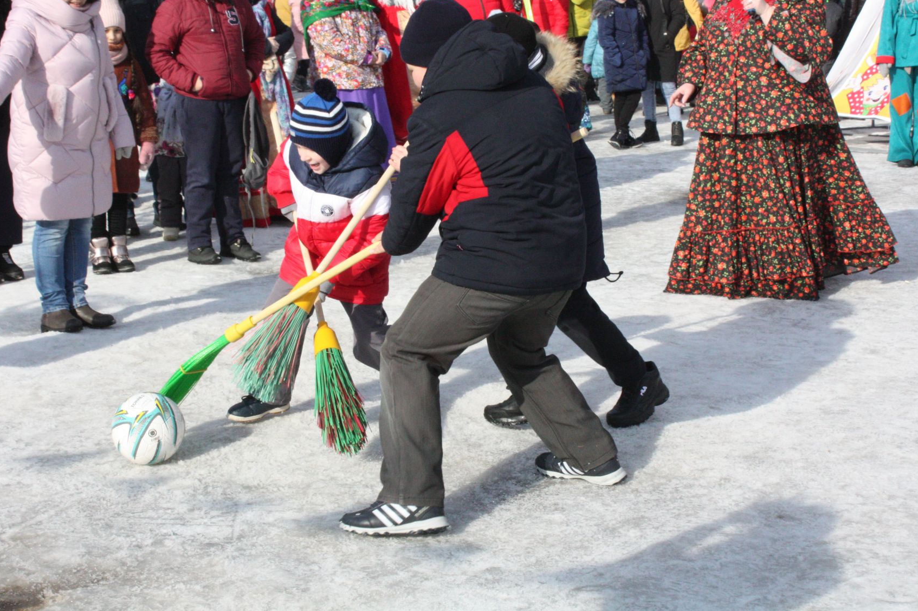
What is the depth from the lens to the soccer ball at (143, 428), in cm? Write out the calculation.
Edge pixels: (111, 428), (184, 428)
Real span across the line of sight ~ 26.1 cm
Span in the image = 184 - 111 = 73 px
Focal length ~ 1090 px
Depth = focal length * real span / span in the image = 1090 * 26.1 / 73 = 389.7 cm
